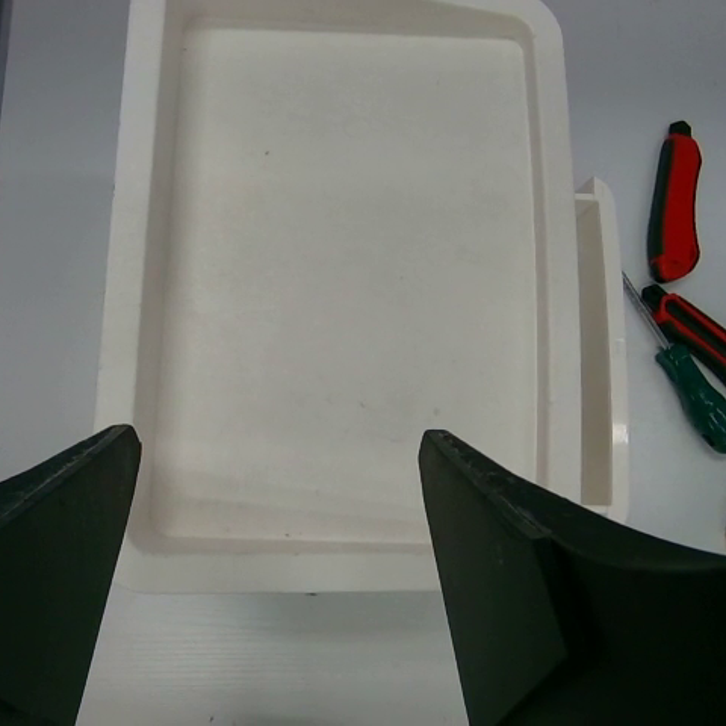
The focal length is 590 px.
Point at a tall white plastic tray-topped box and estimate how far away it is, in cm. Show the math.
Location: (344, 253)
Endpoints: (106, 295), (578, 295)
Apparent size = 578 - 106 = 472 px
Real size ~ 19.6 cm
Depth = focal length * real size / apparent size = 590 * 19.6 / 472 = 24.5 cm
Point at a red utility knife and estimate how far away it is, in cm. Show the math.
Location: (673, 241)
Endpoints: (653, 201), (695, 202)
Apparent size = sqrt((695 - 653)**2 + (202 - 201)**2) = 42 px
Real size ~ 3.5 cm
Depth = focal length * real size / apparent size = 590 * 3.5 / 42 = 49.2 cm
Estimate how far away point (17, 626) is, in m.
0.088
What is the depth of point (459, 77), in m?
0.275
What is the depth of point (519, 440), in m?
0.250
